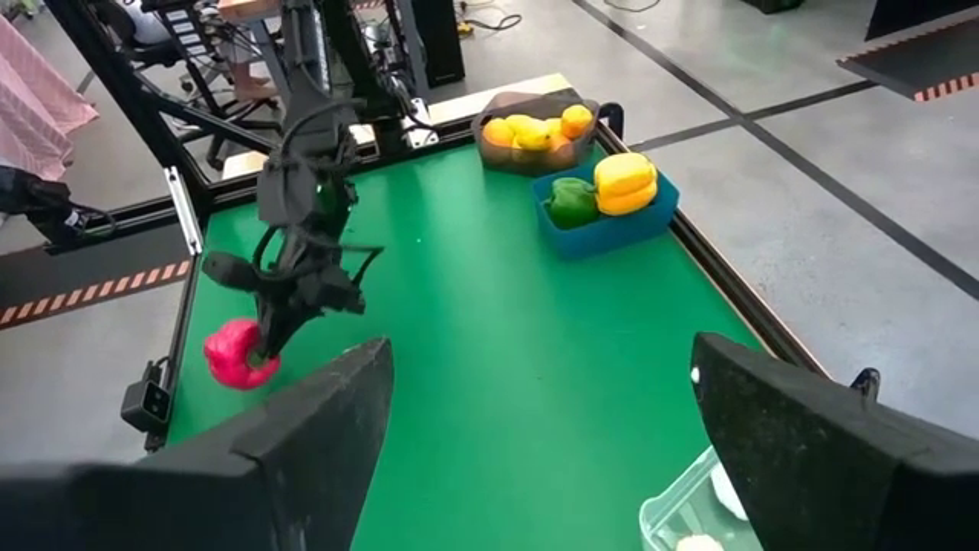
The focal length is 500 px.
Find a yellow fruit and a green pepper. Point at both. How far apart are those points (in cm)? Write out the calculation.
Yellow fruit: pixel (623, 170), depth ≈ 64.1 cm
Green pepper: pixel (569, 205), depth ≈ 65.1 cm
Gap in the image plane ≈ 8.1 cm
Depth gap = 65.1 − 64.1 = 1.0 cm
Distance = √(gap in the image plane² + depth gap²) = √(8.1² + 1.0²) = 8.2 cm
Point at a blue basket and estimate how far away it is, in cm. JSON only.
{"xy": [614, 231], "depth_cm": 68.5}
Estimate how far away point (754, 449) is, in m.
0.08
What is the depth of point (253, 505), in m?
0.06
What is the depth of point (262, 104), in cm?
276.7
